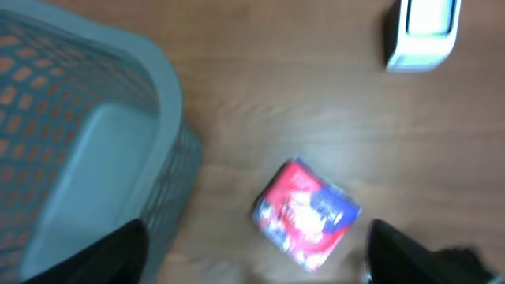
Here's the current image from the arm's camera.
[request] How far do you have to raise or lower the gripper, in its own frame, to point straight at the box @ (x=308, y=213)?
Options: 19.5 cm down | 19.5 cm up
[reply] 19.5 cm down
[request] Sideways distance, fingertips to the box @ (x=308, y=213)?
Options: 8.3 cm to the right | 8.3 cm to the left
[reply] 8.3 cm to the right
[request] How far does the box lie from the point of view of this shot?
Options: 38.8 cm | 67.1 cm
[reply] 38.8 cm
